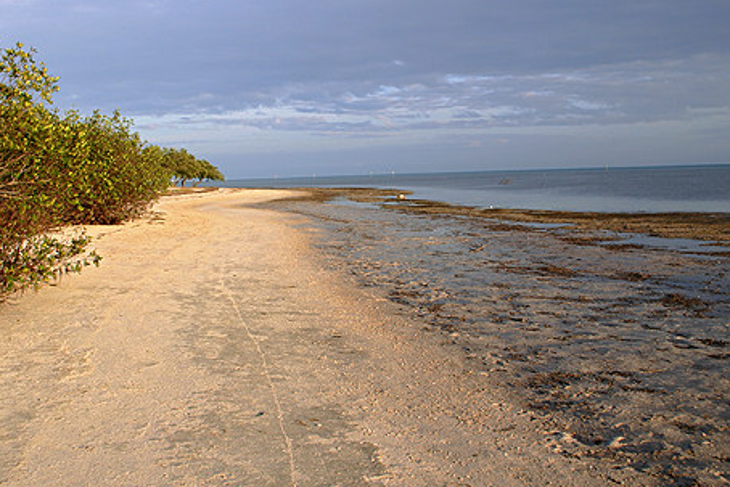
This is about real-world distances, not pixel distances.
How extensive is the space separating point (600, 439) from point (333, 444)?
240 cm

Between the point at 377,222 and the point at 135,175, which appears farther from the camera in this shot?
the point at 377,222

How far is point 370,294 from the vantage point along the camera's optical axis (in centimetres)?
1184

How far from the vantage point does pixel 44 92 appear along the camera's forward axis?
9.04 meters

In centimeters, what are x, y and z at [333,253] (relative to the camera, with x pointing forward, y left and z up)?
(1827, 99, -28)

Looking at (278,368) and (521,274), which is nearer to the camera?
(278,368)

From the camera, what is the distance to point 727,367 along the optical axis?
778cm

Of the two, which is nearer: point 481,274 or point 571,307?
point 571,307

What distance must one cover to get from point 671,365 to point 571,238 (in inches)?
620

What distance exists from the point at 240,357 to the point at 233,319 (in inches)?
79.2

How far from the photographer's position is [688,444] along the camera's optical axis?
218 inches

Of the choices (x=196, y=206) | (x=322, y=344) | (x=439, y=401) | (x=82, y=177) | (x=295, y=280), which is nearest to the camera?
(x=439, y=401)

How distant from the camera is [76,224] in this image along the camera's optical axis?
22780 millimetres

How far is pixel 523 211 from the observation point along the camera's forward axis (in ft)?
128

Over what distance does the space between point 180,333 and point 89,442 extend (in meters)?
3.50

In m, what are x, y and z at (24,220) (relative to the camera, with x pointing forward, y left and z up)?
(8.94, 5.34, 0.35)

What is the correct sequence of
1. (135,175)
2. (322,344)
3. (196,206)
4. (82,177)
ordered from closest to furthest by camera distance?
1. (322,344)
2. (82,177)
3. (135,175)
4. (196,206)

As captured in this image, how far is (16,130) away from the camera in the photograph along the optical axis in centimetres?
865

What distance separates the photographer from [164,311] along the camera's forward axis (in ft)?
31.6

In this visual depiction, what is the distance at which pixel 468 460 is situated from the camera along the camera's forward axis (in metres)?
5.00

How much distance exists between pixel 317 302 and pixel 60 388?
535cm

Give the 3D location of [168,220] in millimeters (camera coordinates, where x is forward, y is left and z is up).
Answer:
(27934, 9500, 1084)

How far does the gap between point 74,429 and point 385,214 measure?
32472 mm
